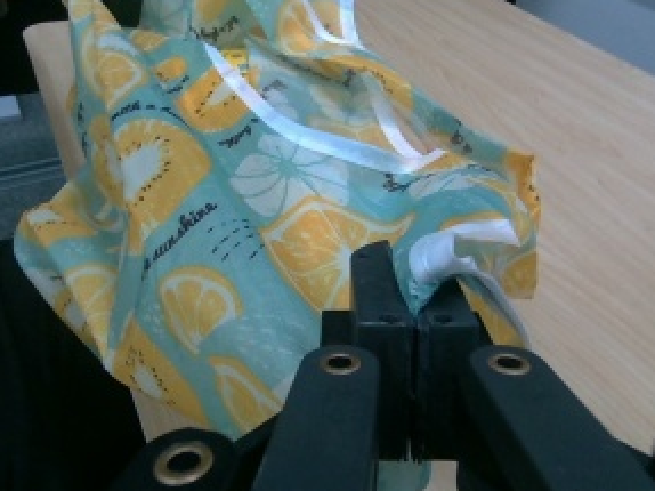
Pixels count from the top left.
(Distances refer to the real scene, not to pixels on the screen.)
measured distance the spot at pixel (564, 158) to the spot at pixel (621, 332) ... 179 millimeters
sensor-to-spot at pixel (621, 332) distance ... 270 millimeters
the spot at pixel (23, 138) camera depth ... 1443 millimeters
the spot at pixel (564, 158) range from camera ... 399 millimeters
